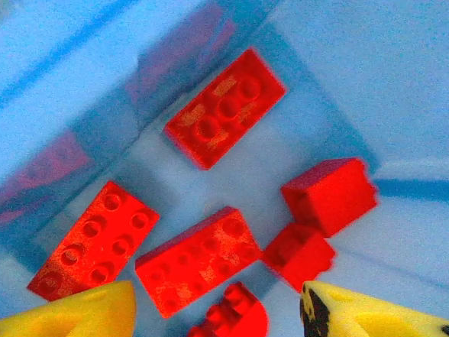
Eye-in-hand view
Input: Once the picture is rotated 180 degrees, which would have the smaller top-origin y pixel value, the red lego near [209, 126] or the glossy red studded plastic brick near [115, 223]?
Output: the glossy red studded plastic brick
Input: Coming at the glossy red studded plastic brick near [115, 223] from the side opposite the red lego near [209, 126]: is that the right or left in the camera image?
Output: left
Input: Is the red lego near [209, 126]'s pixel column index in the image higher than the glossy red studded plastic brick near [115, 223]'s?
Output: yes
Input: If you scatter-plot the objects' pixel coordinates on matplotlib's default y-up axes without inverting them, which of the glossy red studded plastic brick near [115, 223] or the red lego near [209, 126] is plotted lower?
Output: the red lego
